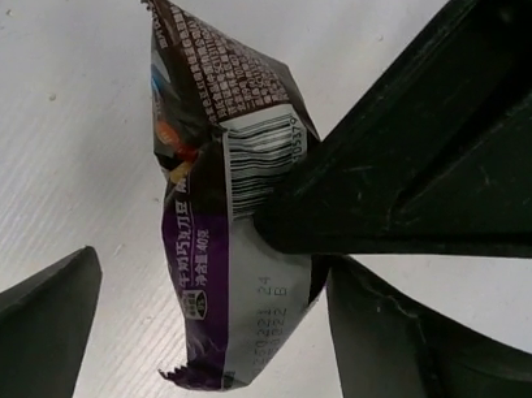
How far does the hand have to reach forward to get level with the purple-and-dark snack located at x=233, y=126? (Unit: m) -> 0.007
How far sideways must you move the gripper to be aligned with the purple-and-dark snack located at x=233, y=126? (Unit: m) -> 0.007 to the right
